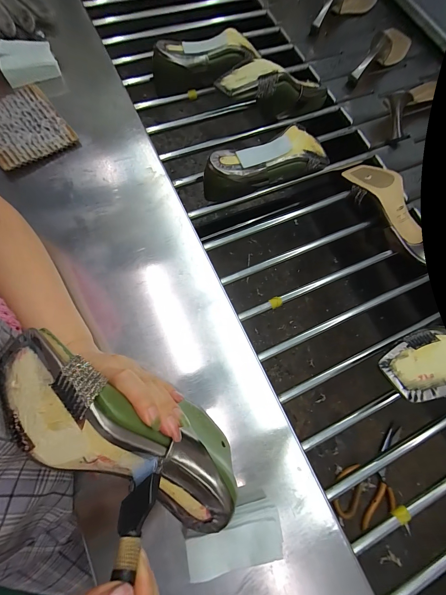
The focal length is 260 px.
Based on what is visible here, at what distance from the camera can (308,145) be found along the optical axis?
0.432 metres

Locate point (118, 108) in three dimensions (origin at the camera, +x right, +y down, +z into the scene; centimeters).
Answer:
(-17.1, -31.0, 43.4)

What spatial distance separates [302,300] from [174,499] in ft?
1.572

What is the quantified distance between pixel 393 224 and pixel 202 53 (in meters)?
0.449

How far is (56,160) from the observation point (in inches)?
15.66

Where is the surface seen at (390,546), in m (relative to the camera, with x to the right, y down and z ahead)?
(0.304, 0.449, 0.477)

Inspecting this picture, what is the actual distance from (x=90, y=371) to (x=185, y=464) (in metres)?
0.103

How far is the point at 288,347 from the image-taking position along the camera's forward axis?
39.3cm

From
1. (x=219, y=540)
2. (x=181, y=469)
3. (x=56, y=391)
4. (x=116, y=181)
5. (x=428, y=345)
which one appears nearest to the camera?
(x=56, y=391)

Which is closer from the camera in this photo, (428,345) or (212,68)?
(428,345)

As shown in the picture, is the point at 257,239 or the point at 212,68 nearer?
the point at 212,68

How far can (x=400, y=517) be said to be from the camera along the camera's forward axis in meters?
0.337

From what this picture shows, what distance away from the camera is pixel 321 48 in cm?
60.7

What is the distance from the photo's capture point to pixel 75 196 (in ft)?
1.264

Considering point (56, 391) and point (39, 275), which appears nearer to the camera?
point (56, 391)

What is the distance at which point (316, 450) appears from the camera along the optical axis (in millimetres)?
517

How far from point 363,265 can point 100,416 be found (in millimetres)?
432

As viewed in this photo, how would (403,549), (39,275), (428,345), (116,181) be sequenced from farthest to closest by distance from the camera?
(403,549) → (116,181) → (428,345) → (39,275)

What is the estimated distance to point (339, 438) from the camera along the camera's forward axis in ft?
1.737

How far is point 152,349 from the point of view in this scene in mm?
329

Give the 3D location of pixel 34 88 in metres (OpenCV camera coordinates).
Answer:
(-0.291, -0.322, 0.409)

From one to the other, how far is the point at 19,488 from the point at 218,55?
2.191ft

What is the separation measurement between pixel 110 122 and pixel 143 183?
0.466 ft
